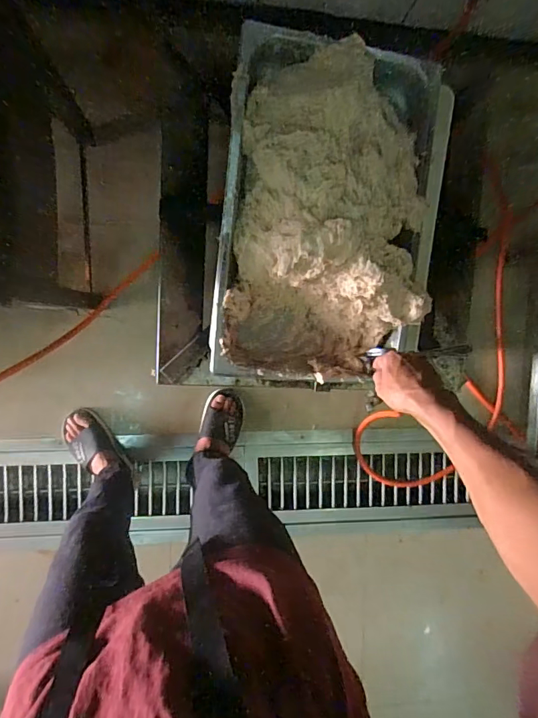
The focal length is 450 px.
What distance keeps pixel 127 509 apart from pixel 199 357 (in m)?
0.792

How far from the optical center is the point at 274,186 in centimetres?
67.1

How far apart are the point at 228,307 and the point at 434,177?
1.381 feet

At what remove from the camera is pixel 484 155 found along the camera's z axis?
33.67 inches

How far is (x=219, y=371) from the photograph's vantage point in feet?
2.383

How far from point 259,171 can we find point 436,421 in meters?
0.443

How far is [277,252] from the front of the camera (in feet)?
2.296

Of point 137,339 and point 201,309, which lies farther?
point 137,339

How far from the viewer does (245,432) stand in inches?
55.05

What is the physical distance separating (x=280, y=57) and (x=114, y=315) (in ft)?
2.889

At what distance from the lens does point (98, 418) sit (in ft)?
4.542

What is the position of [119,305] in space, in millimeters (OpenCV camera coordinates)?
(-448, -162, 1352)

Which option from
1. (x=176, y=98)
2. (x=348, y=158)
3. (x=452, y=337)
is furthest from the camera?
(x=452, y=337)

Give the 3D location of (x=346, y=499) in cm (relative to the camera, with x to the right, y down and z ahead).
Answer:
(26.7, 48.2, 154.5)

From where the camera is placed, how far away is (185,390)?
57.11 inches

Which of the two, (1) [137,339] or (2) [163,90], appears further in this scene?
(1) [137,339]

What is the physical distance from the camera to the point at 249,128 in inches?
27.53

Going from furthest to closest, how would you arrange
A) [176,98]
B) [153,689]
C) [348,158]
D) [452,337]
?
1. [452,337]
2. [176,98]
3. [348,158]
4. [153,689]

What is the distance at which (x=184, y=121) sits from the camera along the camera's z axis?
0.763m

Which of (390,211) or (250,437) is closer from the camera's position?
(390,211)

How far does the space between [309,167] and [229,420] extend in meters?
0.871

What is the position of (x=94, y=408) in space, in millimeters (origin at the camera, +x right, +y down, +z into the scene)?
(-536, 153, 1386)

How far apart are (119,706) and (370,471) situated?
128.9 centimetres
